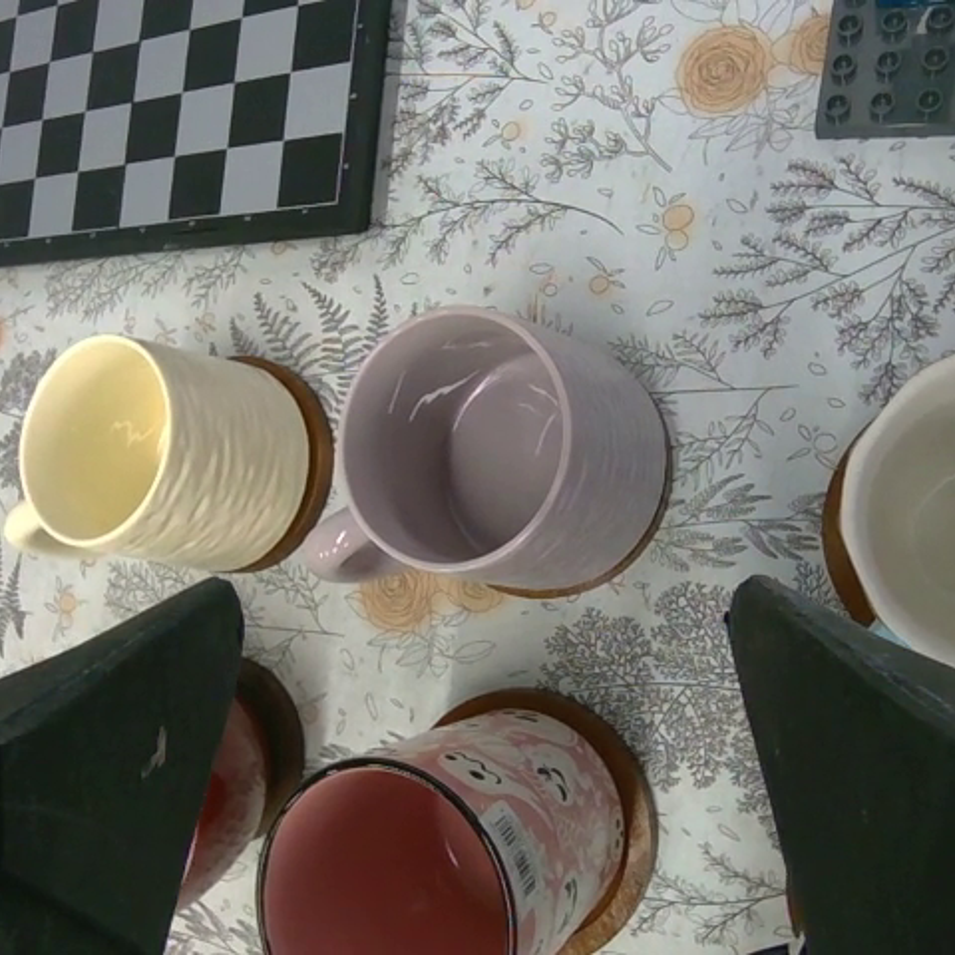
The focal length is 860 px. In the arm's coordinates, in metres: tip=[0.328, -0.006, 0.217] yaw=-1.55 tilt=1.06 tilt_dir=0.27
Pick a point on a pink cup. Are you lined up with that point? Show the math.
Pink cup: pixel (442, 844)
Spot straight below the gripper: (707, 598)
Error right in the picture ≈ -0.062 m
Error up in the picture ≈ -0.073 m
Picture right, in the arm's axes = (cos(yaw), sin(yaw)) = (cos(-1.55), sin(-1.55)) = (0.021, -1.000)
Picture up, in the arm's axes = (-sin(yaw), cos(yaw)) = (1.000, 0.021)
Move = error right × picture right + error up × picture up = -0.062 × (0.021, -1.000) + (-0.073) × (1.000, 0.021) = (-0.074, 0.060) m
Target = tip + move = (0.328, -0.006) + (-0.074, 0.060) = (0.254, 0.054) m
Length of the move = √((-0.074)² + 0.060²) = 0.095 m
Lined up (within 0.02 m)? 0.095 ≥ 0.02, so no
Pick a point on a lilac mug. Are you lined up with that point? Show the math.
Lilac mug: pixel (502, 442)
Spot straight below the gripper: (707, 598)
Error right in the picture ≈ -0.087 m
Error up in the picture ≈ 0.070 m
Picture right, in the arm's axes = (cos(yaw), sin(yaw)) = (cos(-1.55), sin(-1.55)) = (0.021, -1.000)
Picture up, in the arm's axes = (-sin(yaw), cos(yaw)) = (1.000, 0.021)
Move = error right × picture right + error up × picture up = -0.087 × (0.021, -1.000) + 0.070 × (1.000, 0.021) = (0.068, 0.088) m
Target = tip + move = (0.328, -0.006) + (0.068, 0.088) = (0.396, 0.082) m
Length of the move = √(0.068² + 0.088²) = 0.111 m
Lined up (within 0.02 m)? 0.111 ≥ 0.02, so no
